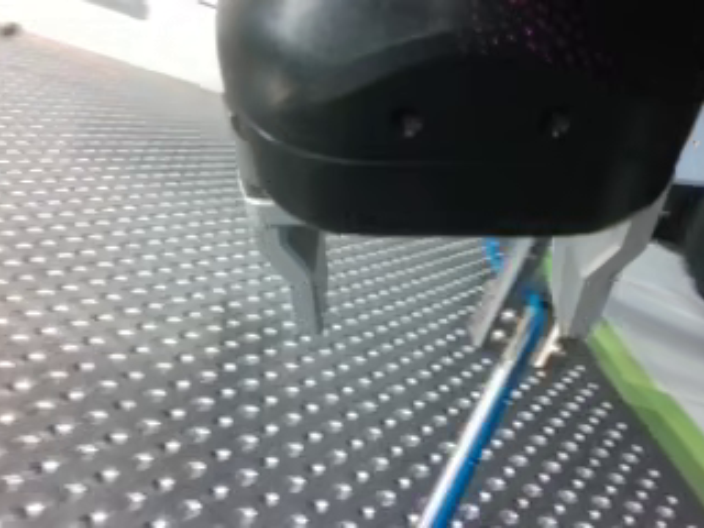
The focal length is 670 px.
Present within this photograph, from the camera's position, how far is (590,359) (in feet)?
1.542

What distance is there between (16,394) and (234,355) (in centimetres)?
9.9

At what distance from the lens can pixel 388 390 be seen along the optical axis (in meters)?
0.351

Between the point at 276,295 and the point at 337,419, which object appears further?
the point at 276,295

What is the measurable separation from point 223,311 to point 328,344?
0.060 metres

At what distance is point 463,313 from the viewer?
1.532 feet

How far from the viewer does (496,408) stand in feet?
0.677

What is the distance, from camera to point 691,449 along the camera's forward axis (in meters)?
0.401

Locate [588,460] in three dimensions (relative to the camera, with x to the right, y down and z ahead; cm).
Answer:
(12.8, 10.7, 35.3)

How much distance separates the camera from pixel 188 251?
1.364 feet

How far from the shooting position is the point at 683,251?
0.878 m

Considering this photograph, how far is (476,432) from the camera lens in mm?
211

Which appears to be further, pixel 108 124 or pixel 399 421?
pixel 108 124

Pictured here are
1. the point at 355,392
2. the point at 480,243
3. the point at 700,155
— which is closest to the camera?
the point at 355,392

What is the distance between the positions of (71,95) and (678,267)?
733 mm

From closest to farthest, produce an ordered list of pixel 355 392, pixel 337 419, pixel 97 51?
pixel 337 419, pixel 355 392, pixel 97 51

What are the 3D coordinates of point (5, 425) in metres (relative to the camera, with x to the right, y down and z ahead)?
(-0.126, 0.059, 0.250)

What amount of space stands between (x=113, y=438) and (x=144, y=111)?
43.2 centimetres

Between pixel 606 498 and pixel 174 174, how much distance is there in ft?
1.228

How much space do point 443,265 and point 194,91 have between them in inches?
14.93

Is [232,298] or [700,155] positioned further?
[700,155]

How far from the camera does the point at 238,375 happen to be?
321mm

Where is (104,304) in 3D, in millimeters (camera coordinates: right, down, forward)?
(-122, 20, 338)
